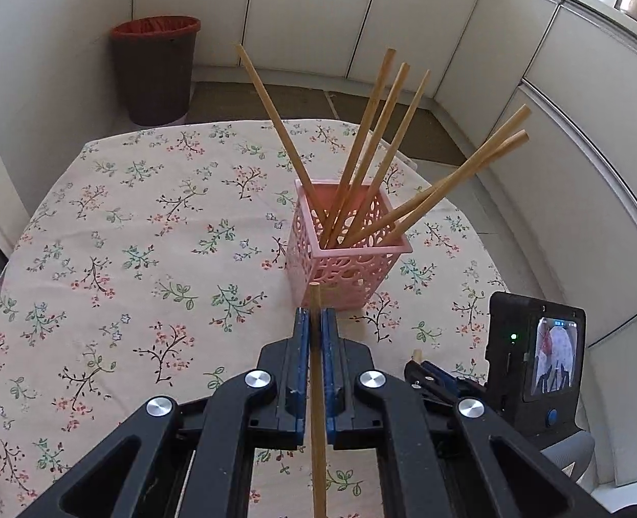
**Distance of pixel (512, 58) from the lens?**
71.5 centimeters

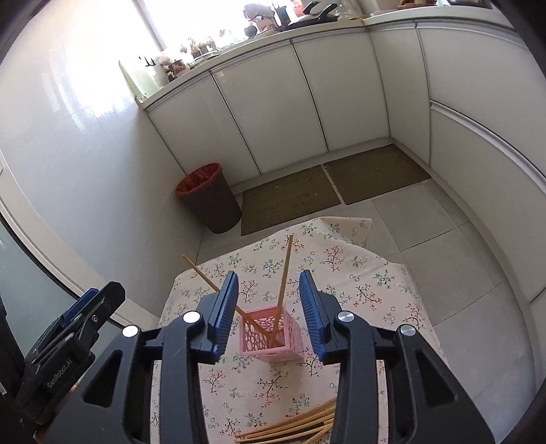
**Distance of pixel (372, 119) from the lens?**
94.4 centimeters

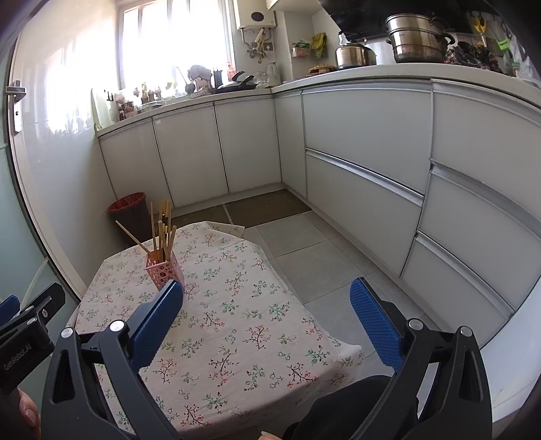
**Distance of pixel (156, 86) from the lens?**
136.2 centimeters

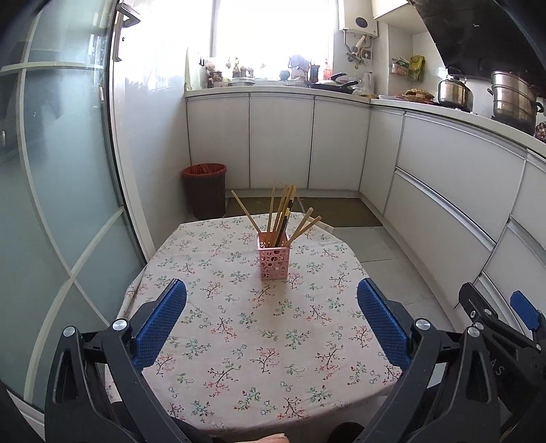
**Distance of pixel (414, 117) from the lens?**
76.4 centimeters

